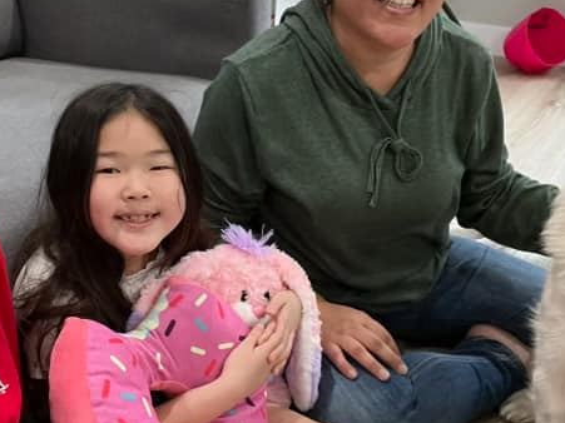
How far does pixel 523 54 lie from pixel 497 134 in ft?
8.00

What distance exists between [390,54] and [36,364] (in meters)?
0.76

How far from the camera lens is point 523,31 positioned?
3864 millimetres

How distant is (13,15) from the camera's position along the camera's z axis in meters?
2.19

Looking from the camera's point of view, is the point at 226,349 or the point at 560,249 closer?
the point at 226,349

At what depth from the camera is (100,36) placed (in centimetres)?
216

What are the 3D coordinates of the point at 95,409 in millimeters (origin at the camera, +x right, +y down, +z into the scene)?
(-223, 236, 987)

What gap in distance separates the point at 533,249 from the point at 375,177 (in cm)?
43

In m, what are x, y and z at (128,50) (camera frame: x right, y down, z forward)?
(-0.41, -0.43, 2.16)

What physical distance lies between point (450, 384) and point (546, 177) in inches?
57.1

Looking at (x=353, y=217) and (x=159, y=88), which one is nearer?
(x=353, y=217)

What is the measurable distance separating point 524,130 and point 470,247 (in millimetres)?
1598

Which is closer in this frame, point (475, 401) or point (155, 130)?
point (155, 130)

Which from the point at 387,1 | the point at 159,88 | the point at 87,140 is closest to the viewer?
the point at 87,140

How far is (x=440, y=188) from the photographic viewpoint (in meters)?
1.45

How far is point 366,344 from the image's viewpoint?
1415 mm

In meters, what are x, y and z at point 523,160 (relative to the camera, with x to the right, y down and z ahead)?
(0.80, -0.17, 2.90)

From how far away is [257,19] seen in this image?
212 cm

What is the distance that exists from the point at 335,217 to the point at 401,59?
29 centimetres

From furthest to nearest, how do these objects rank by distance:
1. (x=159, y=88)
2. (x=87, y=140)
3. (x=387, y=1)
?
(x=159, y=88) > (x=387, y=1) > (x=87, y=140)

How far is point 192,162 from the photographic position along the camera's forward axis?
3.81 feet

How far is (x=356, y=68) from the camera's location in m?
1.40

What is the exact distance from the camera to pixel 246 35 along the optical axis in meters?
2.12
